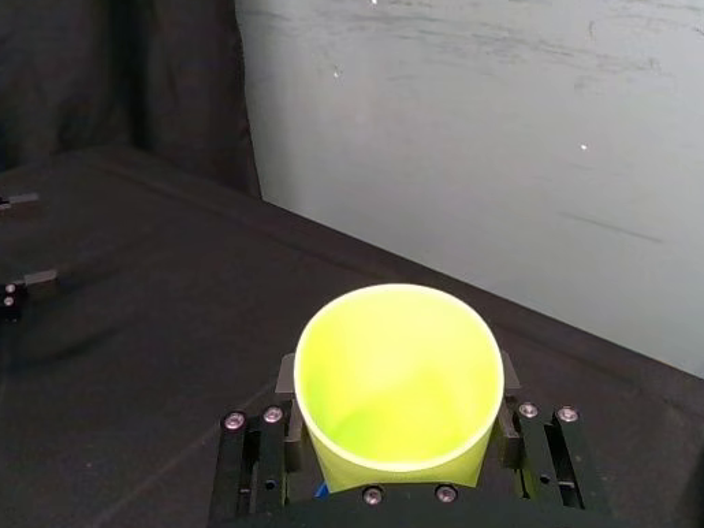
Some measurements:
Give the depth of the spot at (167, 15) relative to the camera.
About 78.7 cm

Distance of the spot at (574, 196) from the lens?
About 64.7 cm

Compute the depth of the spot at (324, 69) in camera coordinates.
About 85.4 cm

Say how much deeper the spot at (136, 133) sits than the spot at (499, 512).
About 74.2 cm

